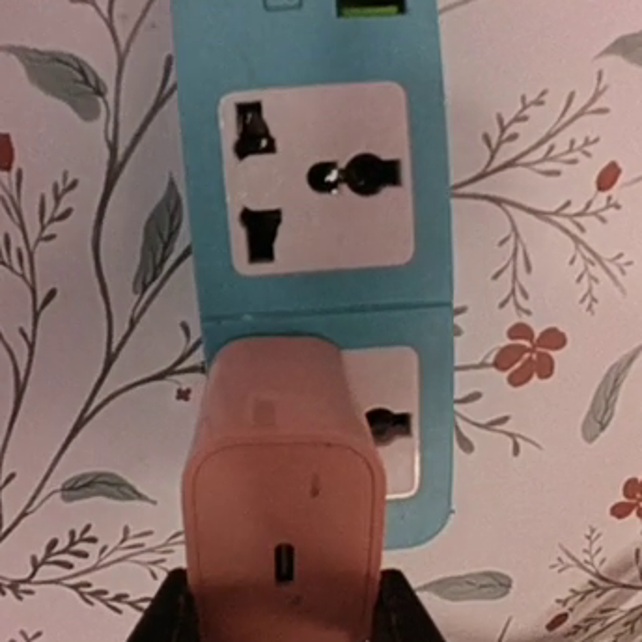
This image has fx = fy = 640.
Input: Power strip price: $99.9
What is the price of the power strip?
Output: $99.9
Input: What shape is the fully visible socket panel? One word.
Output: Square
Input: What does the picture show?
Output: A pinkish plug or adapter is over a socket of a teal power strip lying on a floral-patterned surface.
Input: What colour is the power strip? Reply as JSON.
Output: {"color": "teal"}
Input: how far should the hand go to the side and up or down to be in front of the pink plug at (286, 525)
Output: 0.0 centimetres to the left and 2.3 centimetres up.
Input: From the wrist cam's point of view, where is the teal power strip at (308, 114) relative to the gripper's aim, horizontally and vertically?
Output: Approximately 0.4 centimetres to the right and 6.6 centimetres up.
